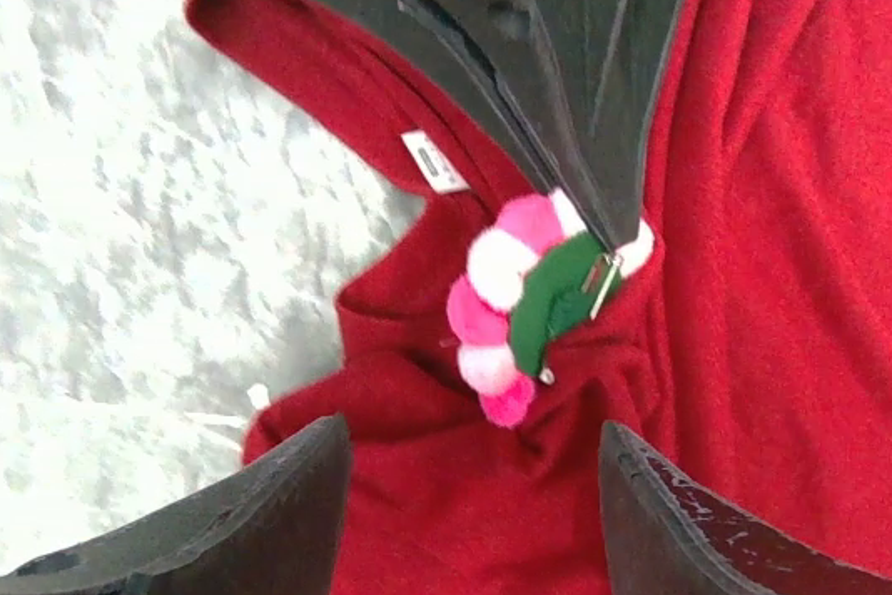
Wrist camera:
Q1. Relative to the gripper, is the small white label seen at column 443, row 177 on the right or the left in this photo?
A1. Left.

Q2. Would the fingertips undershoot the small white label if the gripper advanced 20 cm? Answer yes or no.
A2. No.

